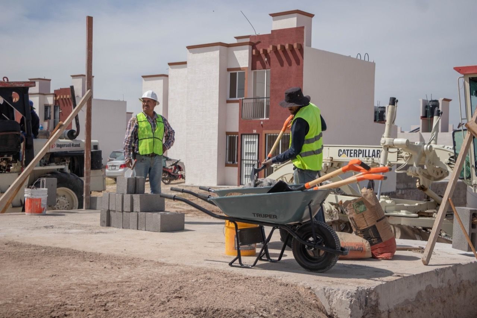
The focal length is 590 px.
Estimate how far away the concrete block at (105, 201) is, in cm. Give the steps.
Opposite edges: (105, 192), (105, 209)
Physical size ≈ 26.6 cm
Size in pixels = 209 - 192 = 17 px
Depth = focal length × physical size / size in pixels = 590 × 26.6 / 17 = 923.2 cm
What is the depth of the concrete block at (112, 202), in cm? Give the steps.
Opposite edges: (112, 192), (112, 210)
Physical size ≈ 28.1 cm
Size in pixels = 210 - 192 = 18 px
Depth = focal length × physical size / size in pixels = 590 × 28.1 / 18 = 921.1 cm
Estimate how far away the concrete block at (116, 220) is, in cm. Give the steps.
Opposite edges: (116, 211), (116, 227)
Physical size ≈ 25.6 cm
Size in pixels = 227 - 211 = 16 px
Depth = focal length × physical size / size in pixels = 590 × 25.6 / 16 = 944.0 cm
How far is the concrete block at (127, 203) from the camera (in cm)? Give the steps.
Opposite edges: (128, 194), (127, 211)
Physical size ≈ 27.1 cm
Size in pixels = √((128 - 127)² + (211 - 194)²) = 17 px
Depth = focal length × physical size / size in pixels = 590 × 27.1 / 17 = 940.5 cm
